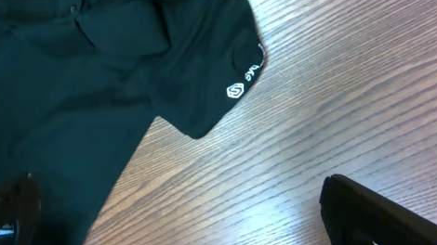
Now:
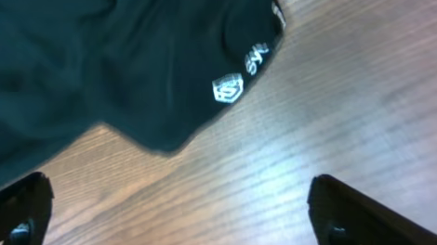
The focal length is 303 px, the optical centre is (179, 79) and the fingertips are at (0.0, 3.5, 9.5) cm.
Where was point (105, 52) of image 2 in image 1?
[162, 73]
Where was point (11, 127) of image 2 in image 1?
[90, 125]
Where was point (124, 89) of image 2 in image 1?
[171, 97]
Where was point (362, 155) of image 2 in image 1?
[310, 144]
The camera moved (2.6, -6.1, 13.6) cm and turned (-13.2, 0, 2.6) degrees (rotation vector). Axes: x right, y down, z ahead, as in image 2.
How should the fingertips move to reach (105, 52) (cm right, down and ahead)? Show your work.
Same point in image 1: (162, 73)
Lens distortion: small
With the camera's turn undone = (162, 73) rotated by (13.2, 0, -2.6) degrees = (160, 2)
Parallax in x = 160 - 105 = 55 px
Pixels from centre = 160 - 179 = -19 px
Depth = (focal length * move right - pixels from centre * move ahead) / parallax = (303 * 2.6 - (-19) * 13.6) / 55 = (787.8 - (-258.4)) / 55 = 1046.2 / 55 = 19.0 cm
Right of the camera = (x - centre x) * depth / focal length = (105 - 179) * 19.0 / 303 = -4.6 cm
Down from the camera = (y - centre y) * depth / focal length = (52 - 79) * 19.0 / 303 = -1.7 cm
Offset = (right, down, depth) - fingertips = (-4.6, -1.7, 19.0) - (0.0, 3.5, 9.5) = (-4.6, -5.2, 9.5) cm
Between the fingers? no
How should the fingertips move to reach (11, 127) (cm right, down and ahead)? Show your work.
Same point in image 1: (90, 125)
Lens distortion: small
With the camera's turn undone = (90, 125) rotated by (13.2, 0, -2.6) degrees = (91, 59)
Parallax in x = 91 - 11 = 80 px
Pixels from centre = 91 - 179 = -88 px
Depth = (focal length * move right - pixels from centre * move ahead) / parallax = (303 * 2.6 - (-88) * 13.6) / 80 = (787.8 - (-1196.8)) / 80 = 1984.6 / 80 = 24.8 cm
Right of the camera = (x - centre x) * depth / focal length = (11 - 179) * 24.8 / 303 = -13.8 cm
Down from the camera = (y - centre y) * depth / focal length = (127 - 79) * 24.8 / 303 = 3.9 cm
Offset = (right, down, depth) - fingertips = (-13.8, 3.9, 24.8) - (0.0, 3.5, 9.5) = (-13.8, 0.4, 15.3) cm
Between the fingers? no
